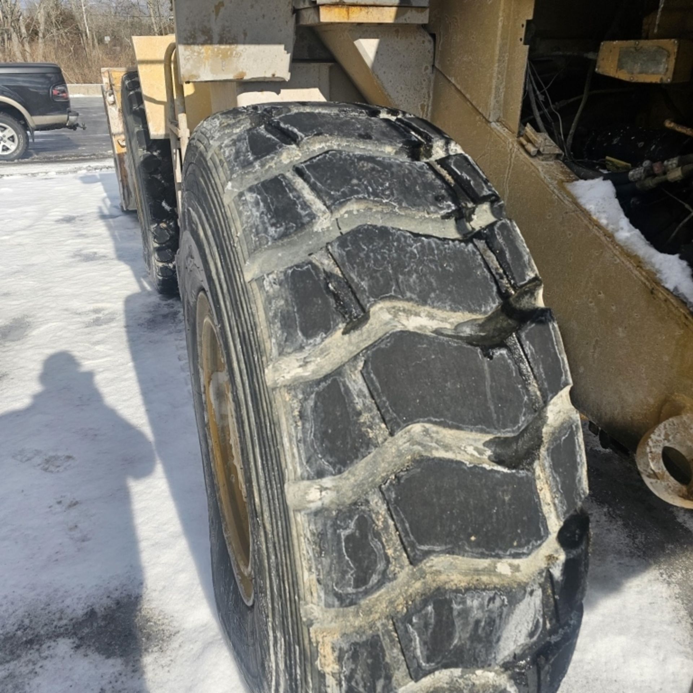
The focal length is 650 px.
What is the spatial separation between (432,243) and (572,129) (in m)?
0.76

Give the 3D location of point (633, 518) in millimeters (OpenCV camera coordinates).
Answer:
(954, 572, 2174)

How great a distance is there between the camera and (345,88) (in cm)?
175

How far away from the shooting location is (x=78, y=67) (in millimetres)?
26125

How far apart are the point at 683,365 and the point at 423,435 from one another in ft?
1.62

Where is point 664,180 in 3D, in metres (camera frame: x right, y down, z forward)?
(0.62, -0.32, 1.27)

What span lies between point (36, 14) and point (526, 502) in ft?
114

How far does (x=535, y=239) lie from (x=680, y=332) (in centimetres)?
38

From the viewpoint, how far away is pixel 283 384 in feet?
3.06

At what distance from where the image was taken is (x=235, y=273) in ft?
3.62

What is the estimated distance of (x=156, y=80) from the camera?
11.1 feet

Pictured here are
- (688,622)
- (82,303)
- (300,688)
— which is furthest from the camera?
(82,303)

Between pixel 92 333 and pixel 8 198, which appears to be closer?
pixel 92 333

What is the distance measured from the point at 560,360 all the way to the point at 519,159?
547 mm

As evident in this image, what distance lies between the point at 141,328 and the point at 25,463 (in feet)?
4.45

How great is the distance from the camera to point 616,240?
1.18 meters

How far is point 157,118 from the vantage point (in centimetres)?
335

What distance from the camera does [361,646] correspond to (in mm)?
890

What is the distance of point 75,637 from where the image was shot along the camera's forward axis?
177 cm

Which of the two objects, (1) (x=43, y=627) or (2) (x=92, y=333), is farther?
(2) (x=92, y=333)

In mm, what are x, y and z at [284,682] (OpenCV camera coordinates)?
(-101, 550, 1068)

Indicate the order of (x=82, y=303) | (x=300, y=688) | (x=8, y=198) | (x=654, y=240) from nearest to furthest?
1. (x=300, y=688)
2. (x=654, y=240)
3. (x=82, y=303)
4. (x=8, y=198)

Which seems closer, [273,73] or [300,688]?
[300,688]
